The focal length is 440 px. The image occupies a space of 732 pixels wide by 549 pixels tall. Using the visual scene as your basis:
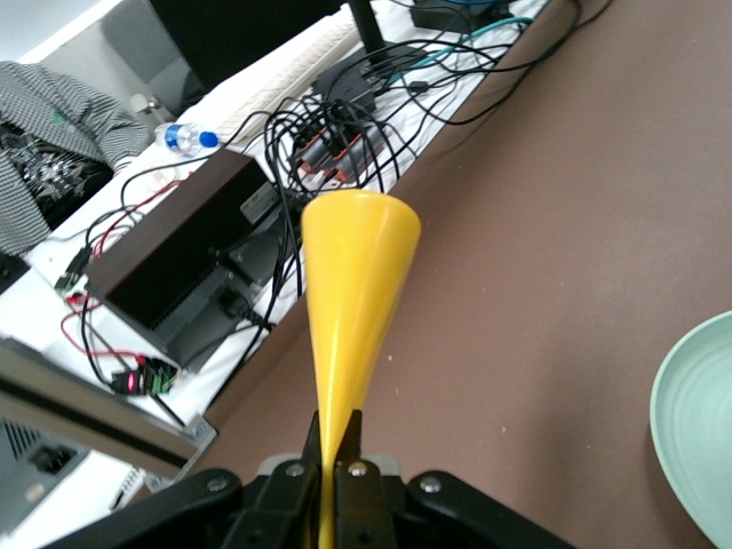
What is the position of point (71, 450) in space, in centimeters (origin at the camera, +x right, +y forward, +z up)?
(-34.4, 50.7, -20.1)

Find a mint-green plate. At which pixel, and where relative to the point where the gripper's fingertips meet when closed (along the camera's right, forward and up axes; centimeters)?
(698, 422), offset (23.6, 13.5, -4.0)

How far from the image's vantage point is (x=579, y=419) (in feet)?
1.108

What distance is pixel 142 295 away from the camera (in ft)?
1.589

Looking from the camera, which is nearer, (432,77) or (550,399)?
(550,399)

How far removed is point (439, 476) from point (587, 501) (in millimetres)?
258

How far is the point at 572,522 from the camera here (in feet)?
0.985

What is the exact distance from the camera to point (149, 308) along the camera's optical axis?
0.494 metres

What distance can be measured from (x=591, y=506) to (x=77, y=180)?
5.232 feet

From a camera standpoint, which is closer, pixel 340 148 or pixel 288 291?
pixel 288 291

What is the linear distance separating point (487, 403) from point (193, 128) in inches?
30.55

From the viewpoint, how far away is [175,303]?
0.514 m

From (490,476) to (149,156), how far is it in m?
0.964

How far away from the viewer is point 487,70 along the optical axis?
685 millimetres

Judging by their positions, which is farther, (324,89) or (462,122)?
(324,89)

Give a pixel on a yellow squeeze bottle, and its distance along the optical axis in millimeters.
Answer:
[355, 275], 142 millimeters

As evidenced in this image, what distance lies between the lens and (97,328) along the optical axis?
657mm

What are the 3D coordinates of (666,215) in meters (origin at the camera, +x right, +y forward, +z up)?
(0.281, 0.414, 0.058)

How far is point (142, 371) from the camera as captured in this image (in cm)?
53.5
